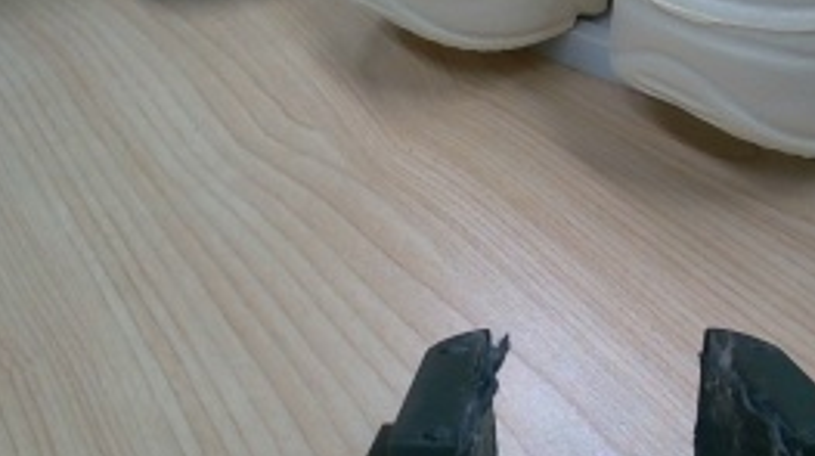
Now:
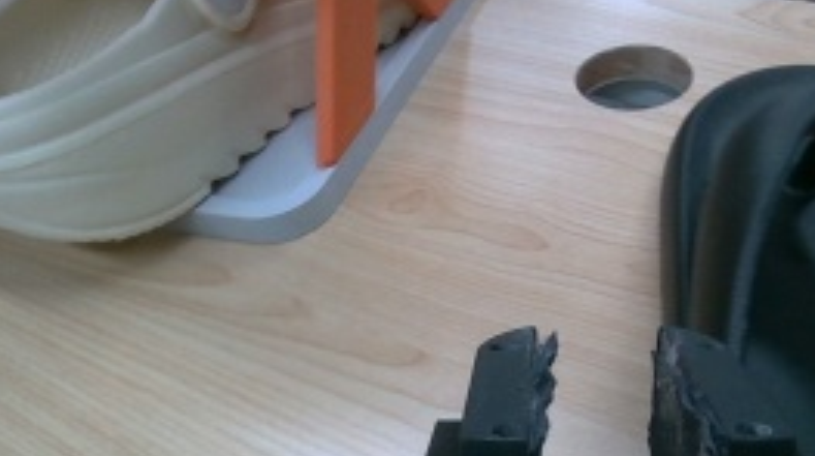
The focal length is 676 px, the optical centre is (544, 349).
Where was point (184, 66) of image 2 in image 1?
out of view
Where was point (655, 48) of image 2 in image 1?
out of view
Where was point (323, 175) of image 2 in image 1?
out of view
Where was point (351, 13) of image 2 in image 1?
out of view
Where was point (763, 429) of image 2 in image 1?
on the gripper
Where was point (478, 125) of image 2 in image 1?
out of view
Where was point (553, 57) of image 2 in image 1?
out of view
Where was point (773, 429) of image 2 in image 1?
on the gripper
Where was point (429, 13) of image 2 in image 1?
out of view
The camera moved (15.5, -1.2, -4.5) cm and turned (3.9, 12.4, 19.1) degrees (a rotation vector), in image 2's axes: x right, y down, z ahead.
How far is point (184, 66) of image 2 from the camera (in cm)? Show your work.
Same point in image 1: out of view, so can't triangulate
Depth by eye ≈ 22.1 cm
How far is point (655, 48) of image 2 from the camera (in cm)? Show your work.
Same point in image 1: out of view, so can't triangulate
Depth by eye ≈ 30.0 cm
